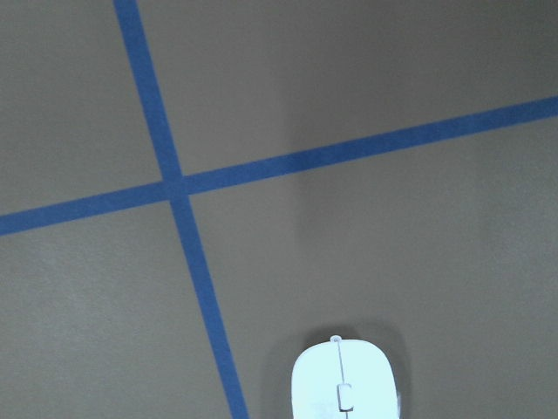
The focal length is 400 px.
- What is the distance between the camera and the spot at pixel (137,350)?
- about 232 mm
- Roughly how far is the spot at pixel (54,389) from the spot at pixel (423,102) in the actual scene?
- about 261 mm
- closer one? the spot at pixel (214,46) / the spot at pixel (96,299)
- the spot at pixel (214,46)
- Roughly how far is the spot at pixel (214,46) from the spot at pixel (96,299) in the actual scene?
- about 148 mm
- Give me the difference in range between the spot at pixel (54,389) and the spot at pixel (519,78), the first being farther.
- about 31 mm
